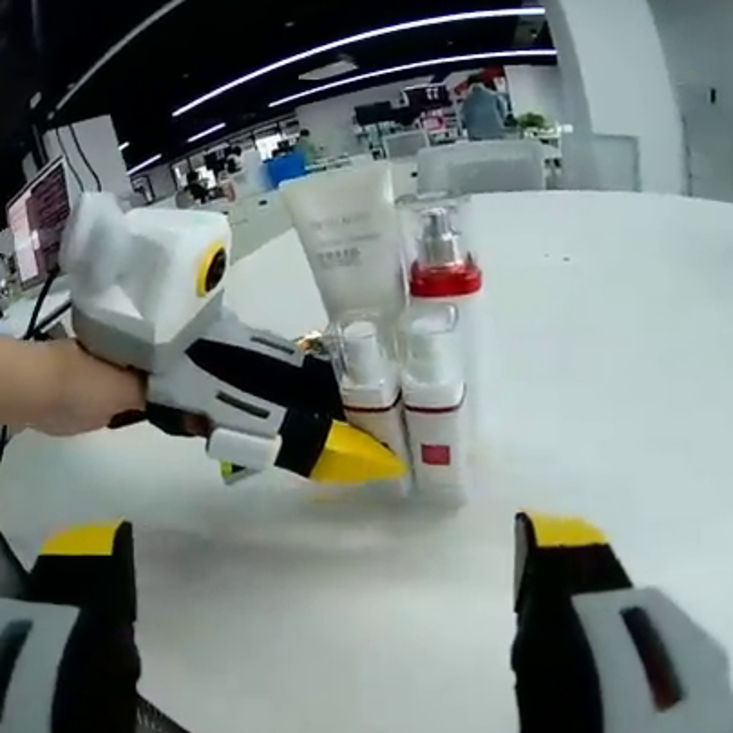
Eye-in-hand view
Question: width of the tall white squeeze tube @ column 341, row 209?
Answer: Something like 5.1 centimeters.

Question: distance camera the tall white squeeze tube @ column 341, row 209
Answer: That's 18.6 centimeters.

